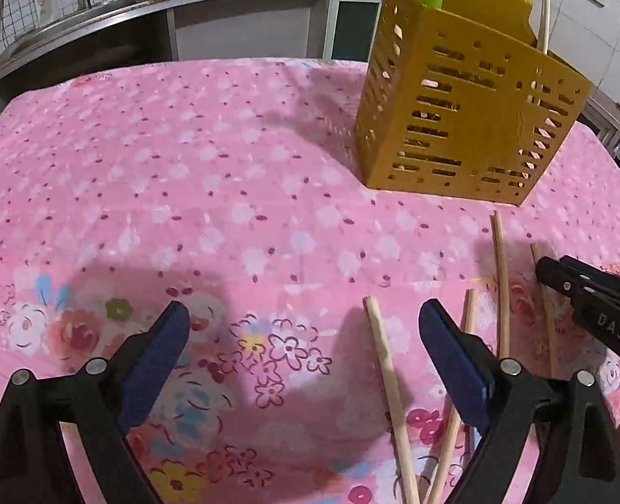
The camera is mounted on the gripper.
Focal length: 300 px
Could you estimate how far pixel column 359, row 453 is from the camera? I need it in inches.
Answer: 4.7 in
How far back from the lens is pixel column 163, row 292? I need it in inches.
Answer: 5.8 in
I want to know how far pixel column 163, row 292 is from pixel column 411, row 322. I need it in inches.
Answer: 5.3 in
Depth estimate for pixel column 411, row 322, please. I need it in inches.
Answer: 6.2 in
